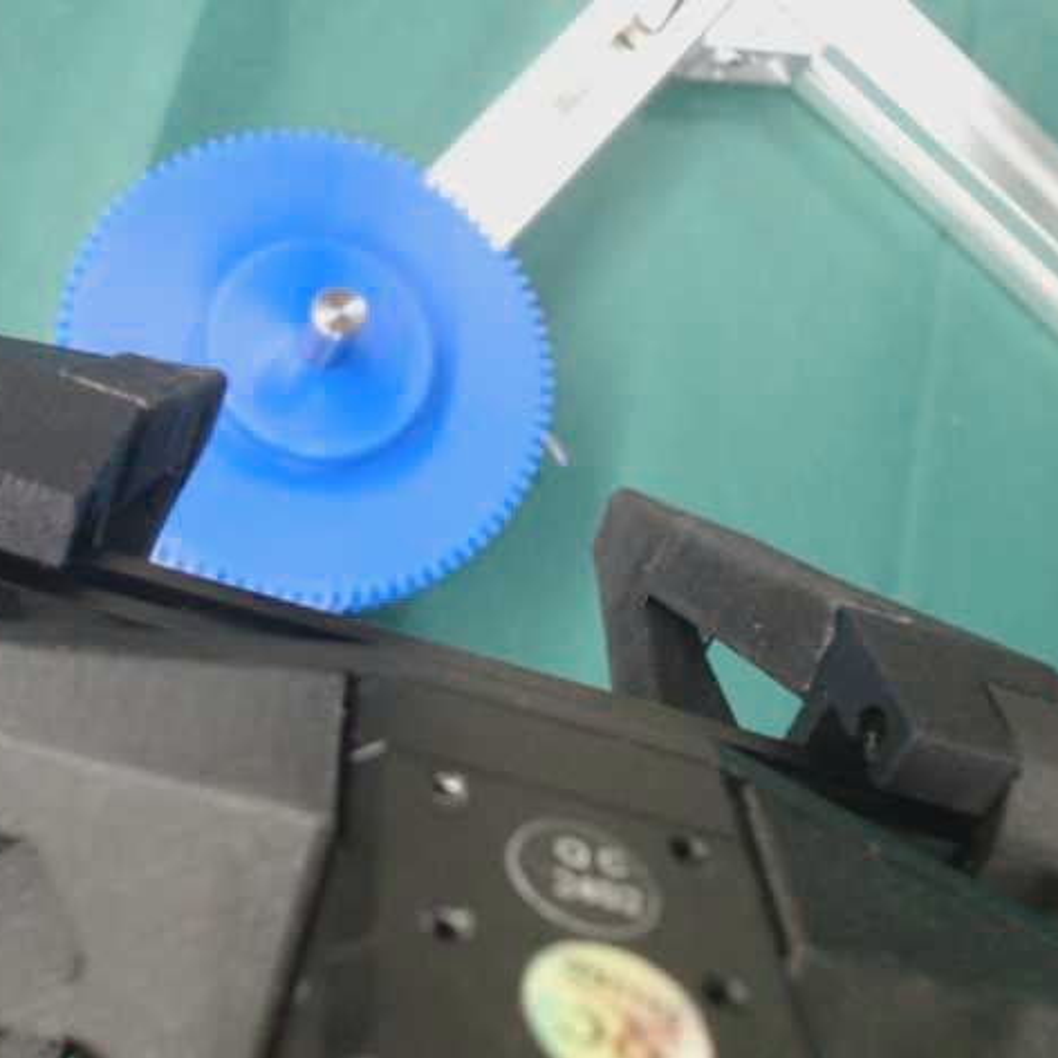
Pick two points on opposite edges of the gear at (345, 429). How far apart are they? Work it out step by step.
True size ~ 11.2 cm
Edge pixels: (218, 142), (416, 589)
Size in the image = sqrt((416 - 218)**2 + (589 - 142)**2) = 489 px
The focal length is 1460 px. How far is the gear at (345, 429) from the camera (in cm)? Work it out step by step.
Distance from the camera = focal length * true size / size in the image = 1460 * 11.2 / 489 = 33.4 cm
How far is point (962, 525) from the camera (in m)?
0.414
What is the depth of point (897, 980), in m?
0.092
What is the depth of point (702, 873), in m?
0.093
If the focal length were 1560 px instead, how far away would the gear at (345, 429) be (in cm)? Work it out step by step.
Distance from the camera = focal length * true size / size in the image = 1560 * 11.2 / 489 = 35.7 cm
